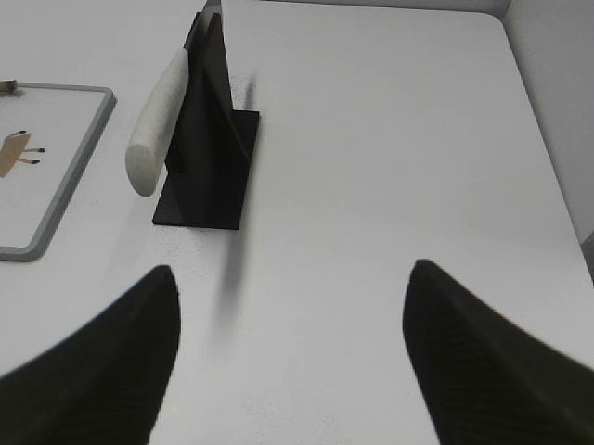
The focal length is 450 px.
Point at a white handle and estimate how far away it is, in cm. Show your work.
Pixel: (155, 124)
Edge pixels: (140, 114), (174, 126)
Apparent size = √((174 − 140)² + (126 − 114)²) = 36 px
Real size ≈ 2.3 cm
Distance = focal length × real size / apparent size = 450 × 2.3 / 36 = 28.8 cm
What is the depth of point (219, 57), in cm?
42.2
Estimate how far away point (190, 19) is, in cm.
61.6
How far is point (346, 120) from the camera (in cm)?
50.4
